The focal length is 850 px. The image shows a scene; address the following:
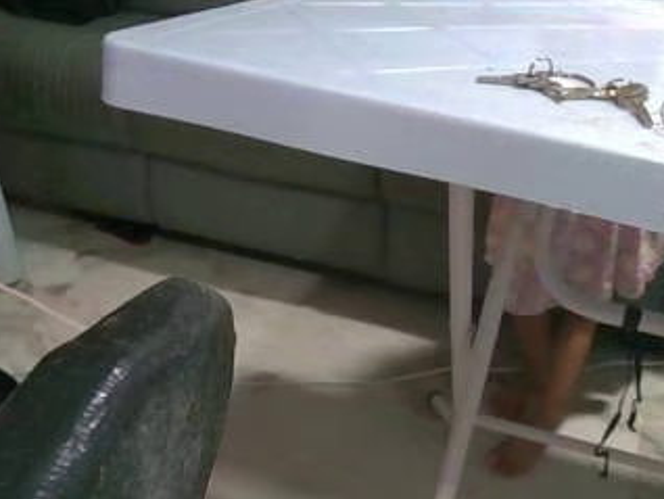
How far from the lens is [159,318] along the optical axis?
0.283ft

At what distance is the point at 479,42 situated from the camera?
0.65 m

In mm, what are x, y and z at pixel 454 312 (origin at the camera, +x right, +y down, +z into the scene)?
(137, 69, 947)

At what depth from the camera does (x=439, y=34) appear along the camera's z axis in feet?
2.17

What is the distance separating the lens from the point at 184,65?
1.760ft

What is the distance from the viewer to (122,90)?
560 millimetres

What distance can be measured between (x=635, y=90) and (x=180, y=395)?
495 millimetres

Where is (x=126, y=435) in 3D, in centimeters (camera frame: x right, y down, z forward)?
(-1.6, 1.5, 7.1)

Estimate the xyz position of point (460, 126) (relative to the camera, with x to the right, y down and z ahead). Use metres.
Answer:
(0.072, -0.069, 0.470)

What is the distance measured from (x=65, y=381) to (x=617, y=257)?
976 millimetres

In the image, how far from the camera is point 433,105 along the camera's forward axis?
486 millimetres

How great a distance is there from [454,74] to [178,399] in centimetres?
49.9

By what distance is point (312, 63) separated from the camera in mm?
549

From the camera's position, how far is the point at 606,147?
44.2 centimetres

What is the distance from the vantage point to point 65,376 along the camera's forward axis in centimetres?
7.4
